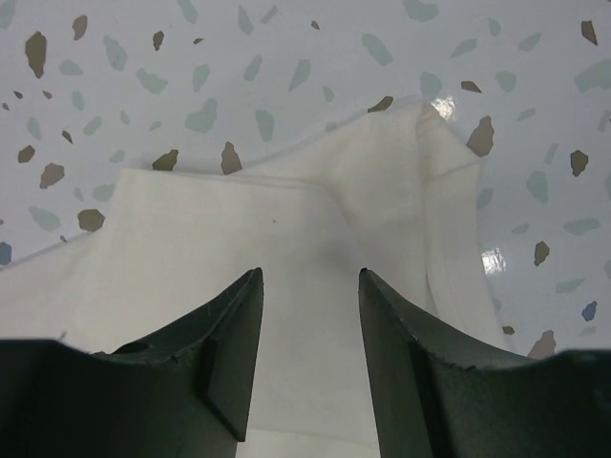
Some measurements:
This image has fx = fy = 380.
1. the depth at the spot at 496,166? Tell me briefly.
Roughly 19.3 centimeters from the viewpoint.
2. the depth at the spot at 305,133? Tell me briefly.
Roughly 20.3 centimeters from the viewpoint.
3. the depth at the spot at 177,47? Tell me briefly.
Roughly 20.6 centimeters from the viewpoint.
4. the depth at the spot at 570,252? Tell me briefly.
Roughly 19.4 centimeters from the viewpoint.
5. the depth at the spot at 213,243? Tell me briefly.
Roughly 22.1 centimeters from the viewpoint.
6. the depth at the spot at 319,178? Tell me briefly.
Roughly 20.6 centimeters from the viewpoint.
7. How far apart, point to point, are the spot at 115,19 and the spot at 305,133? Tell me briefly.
Approximately 12.5 centimeters.
